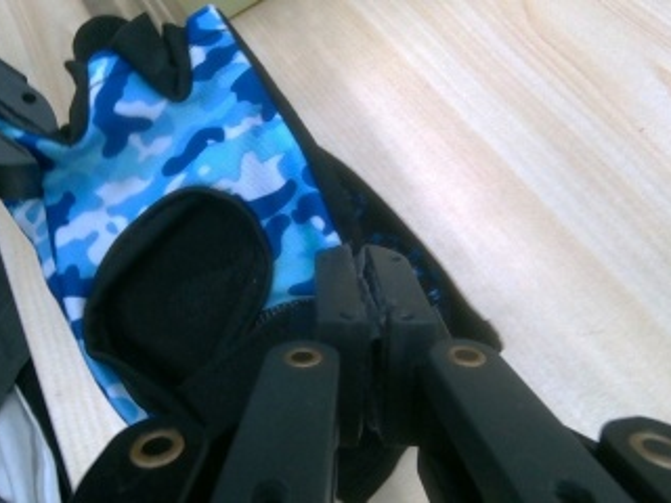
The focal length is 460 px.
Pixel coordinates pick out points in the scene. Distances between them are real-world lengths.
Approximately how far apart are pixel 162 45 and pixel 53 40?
167mm

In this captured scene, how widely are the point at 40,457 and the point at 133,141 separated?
0.699 ft

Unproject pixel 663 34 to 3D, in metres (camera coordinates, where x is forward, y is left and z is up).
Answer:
(0.182, -0.127, 0.084)

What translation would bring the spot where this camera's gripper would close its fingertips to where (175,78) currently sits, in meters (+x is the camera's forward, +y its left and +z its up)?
(0.002, 0.045, 0.051)

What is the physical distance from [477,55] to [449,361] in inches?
6.42

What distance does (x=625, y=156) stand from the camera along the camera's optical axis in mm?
167

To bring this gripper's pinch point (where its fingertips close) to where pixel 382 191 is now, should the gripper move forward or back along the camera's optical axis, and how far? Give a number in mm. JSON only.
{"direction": "forward", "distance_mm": 62}

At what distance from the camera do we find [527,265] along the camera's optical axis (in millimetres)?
158

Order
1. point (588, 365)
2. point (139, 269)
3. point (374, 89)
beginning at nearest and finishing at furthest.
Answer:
point (139, 269) < point (588, 365) < point (374, 89)

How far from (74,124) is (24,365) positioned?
20.3cm

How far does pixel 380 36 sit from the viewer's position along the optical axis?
20.1cm

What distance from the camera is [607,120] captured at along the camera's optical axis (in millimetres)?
172

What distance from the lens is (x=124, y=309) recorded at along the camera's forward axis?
0.11 metres

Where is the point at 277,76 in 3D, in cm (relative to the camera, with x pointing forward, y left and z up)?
(20.1, 2.6, 7.8)

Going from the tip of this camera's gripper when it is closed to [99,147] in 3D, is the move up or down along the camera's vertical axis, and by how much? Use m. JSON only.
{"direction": "up", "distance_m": 0.033}

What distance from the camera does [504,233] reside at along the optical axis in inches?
6.40

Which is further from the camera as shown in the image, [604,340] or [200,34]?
[604,340]

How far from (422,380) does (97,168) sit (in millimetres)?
97

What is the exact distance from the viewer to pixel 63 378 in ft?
0.54

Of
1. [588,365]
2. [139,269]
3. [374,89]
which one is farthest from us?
[374,89]

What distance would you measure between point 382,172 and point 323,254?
0.09 metres

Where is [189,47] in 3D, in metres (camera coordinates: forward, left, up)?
(0.116, 0.038, 0.053)

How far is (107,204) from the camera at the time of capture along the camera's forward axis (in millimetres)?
118

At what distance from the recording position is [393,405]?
0.07 metres

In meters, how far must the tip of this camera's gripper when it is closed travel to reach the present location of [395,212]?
0.06

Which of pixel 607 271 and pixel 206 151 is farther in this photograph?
pixel 607 271

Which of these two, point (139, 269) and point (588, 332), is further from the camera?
point (588, 332)
